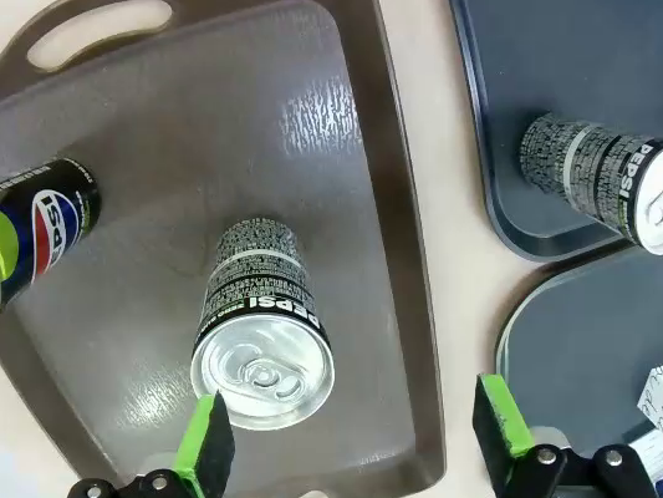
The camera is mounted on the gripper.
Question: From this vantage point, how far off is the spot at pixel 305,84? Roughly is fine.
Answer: About 23 centimeters.

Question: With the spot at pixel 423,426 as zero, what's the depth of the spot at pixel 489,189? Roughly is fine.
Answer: About -7 centimeters.

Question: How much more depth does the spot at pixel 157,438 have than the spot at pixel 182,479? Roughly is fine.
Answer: About 21 centimeters.

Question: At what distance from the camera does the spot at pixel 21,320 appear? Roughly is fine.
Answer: About 26 centimeters.

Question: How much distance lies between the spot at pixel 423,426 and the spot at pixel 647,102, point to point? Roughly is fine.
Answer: About 30 centimeters.

